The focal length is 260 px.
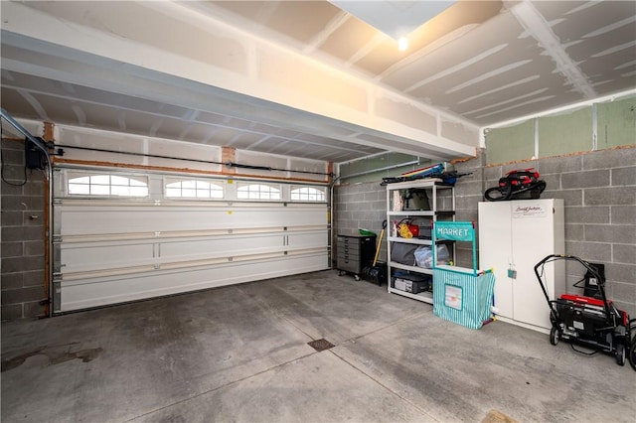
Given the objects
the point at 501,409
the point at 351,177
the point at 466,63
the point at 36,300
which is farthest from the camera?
the point at 351,177

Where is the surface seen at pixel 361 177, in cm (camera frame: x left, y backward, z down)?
(-102, -611, -81)

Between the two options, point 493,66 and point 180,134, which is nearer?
point 493,66

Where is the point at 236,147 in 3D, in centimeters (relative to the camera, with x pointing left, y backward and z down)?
(165, -521, -129)

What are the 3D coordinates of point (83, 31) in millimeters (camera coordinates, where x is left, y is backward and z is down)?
(1277, -1415, -985)

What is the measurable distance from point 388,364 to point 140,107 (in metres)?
3.97

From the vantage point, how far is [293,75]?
82.7 inches

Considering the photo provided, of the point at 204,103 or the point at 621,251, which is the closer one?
the point at 204,103

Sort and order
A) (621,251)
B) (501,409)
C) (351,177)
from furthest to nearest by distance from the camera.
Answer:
(351,177)
(621,251)
(501,409)

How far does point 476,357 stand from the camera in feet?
8.30

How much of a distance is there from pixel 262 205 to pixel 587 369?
204 inches

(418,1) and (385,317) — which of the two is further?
(385,317)

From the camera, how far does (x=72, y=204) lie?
3896 millimetres

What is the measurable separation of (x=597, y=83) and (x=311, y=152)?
4.20m

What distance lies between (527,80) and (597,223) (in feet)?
6.13

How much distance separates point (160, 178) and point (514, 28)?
16.5 feet

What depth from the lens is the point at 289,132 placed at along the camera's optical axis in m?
4.18

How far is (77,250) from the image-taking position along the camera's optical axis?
3918 mm

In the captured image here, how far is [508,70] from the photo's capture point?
2383 mm

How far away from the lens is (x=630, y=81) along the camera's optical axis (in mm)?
2584

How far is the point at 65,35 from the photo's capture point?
138cm

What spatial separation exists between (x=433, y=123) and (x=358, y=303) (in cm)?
284

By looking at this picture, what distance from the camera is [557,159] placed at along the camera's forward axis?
322cm
